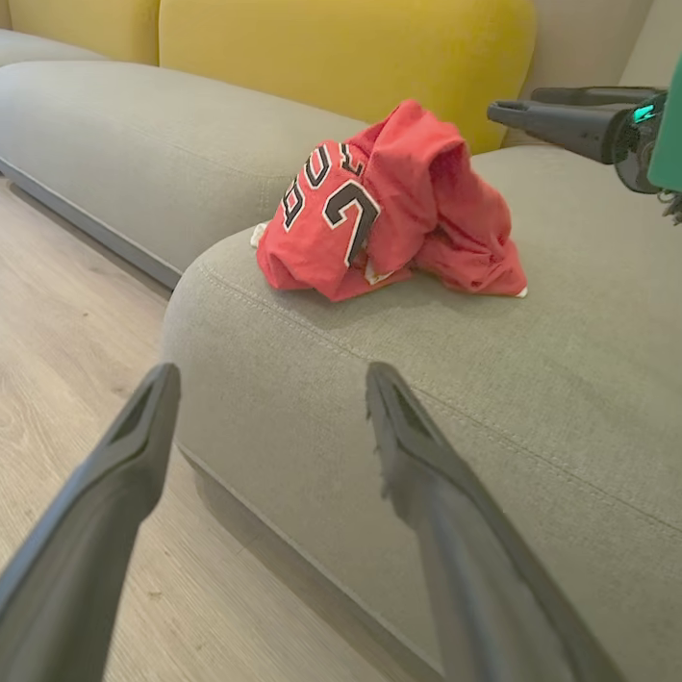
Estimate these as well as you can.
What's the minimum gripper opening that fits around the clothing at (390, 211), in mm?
~182mm.

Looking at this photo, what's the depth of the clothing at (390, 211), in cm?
~37.4cm.

